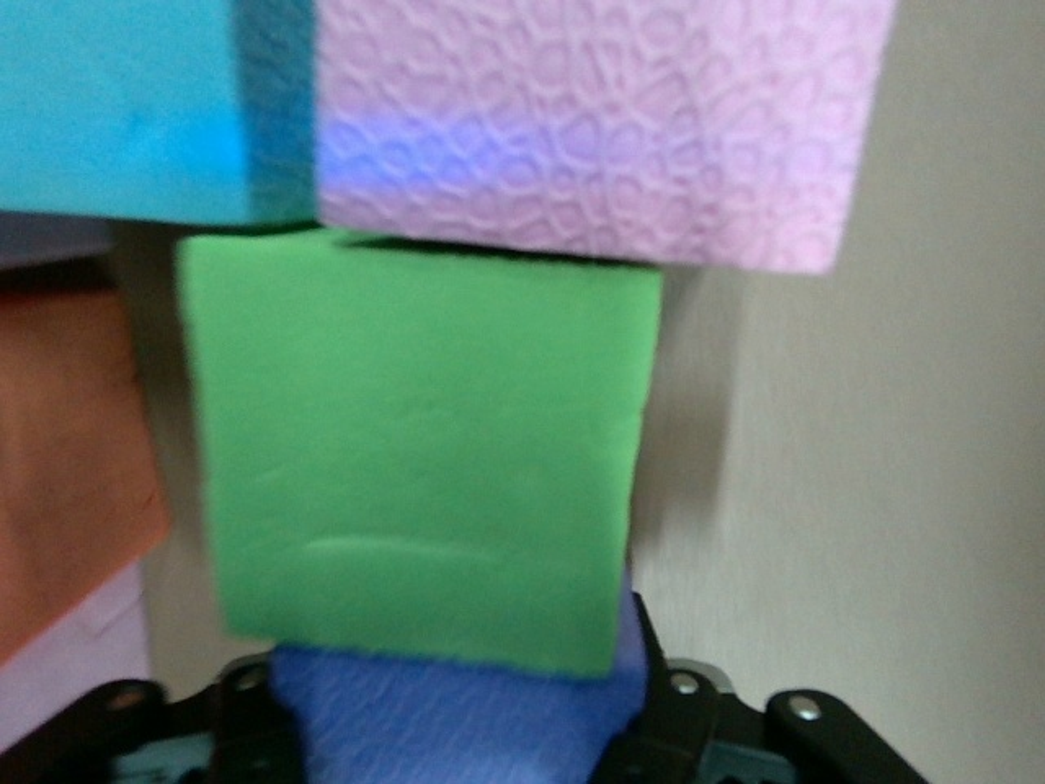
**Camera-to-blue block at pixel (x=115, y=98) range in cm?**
7.3 centimetres

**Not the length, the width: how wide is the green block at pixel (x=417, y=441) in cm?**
5.7 centimetres

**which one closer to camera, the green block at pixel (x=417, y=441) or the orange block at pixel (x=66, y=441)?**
the green block

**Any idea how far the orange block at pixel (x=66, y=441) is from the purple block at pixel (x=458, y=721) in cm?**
9.8 centimetres

